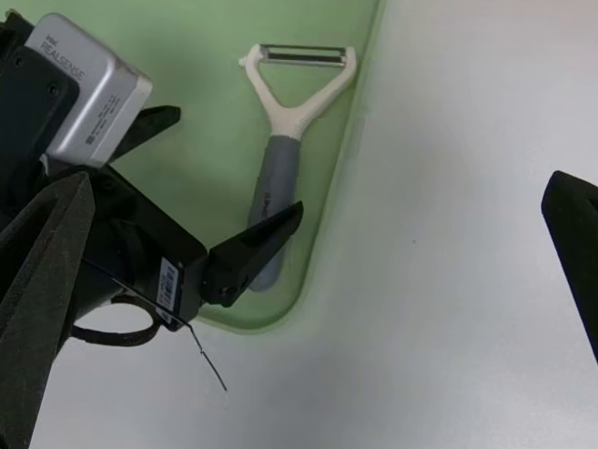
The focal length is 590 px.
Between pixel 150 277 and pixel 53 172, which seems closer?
pixel 53 172

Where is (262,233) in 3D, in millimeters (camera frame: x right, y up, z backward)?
(-18, -4, -285)

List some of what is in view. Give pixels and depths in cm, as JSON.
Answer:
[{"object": "tray", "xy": [274, 306], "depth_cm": 32.8}, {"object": "peeler", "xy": [275, 168], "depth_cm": 32.3}]

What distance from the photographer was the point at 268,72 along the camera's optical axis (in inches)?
13.80

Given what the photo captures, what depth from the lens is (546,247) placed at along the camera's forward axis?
30.1cm

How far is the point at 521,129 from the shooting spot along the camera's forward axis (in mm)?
312

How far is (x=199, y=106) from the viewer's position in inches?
14.07

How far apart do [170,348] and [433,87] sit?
209 millimetres

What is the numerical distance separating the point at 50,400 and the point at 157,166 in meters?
0.158

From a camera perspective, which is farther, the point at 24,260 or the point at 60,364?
the point at 60,364

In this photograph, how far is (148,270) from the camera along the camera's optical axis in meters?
0.257

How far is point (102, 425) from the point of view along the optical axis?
0.344m

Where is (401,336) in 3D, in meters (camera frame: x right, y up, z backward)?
(0.053, -0.058, -0.311)

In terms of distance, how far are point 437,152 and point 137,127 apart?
165mm

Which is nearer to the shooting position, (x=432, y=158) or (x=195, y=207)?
(x=432, y=158)

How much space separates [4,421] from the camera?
0.247 ft

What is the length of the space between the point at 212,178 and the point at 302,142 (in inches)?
2.27

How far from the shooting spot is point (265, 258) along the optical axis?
0.285 m
